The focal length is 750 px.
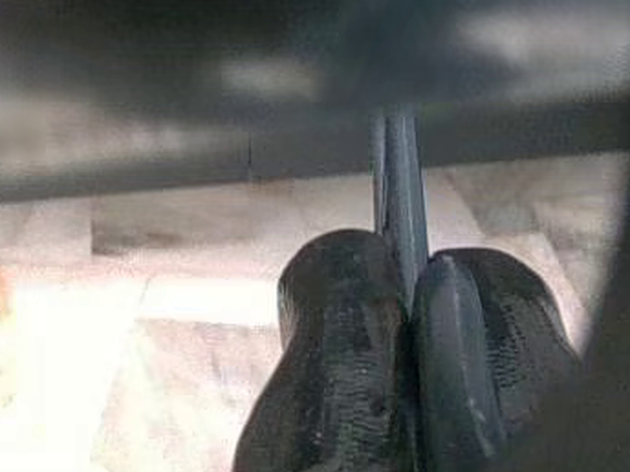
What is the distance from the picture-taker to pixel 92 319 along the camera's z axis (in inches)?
39.43

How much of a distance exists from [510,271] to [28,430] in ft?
3.020

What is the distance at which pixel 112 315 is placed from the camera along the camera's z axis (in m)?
1.007

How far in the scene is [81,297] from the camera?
1024 mm

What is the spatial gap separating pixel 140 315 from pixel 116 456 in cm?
19.1

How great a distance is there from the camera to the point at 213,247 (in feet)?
3.561

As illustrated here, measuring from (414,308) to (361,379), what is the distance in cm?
1.7

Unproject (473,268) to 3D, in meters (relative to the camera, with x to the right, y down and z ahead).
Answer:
(0.018, 0.004, 0.084)

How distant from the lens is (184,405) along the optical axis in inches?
36.67

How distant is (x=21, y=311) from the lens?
1.006 meters

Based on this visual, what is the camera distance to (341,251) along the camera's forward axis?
89mm

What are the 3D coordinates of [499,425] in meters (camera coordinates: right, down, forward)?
(0.017, 0.017, 0.069)

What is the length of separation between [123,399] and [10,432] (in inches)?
5.19

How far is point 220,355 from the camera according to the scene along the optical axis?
975 mm

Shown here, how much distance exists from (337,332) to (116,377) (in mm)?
928

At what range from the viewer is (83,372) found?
3.130ft

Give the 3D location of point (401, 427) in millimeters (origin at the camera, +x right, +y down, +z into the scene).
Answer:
(8, 17, 67)
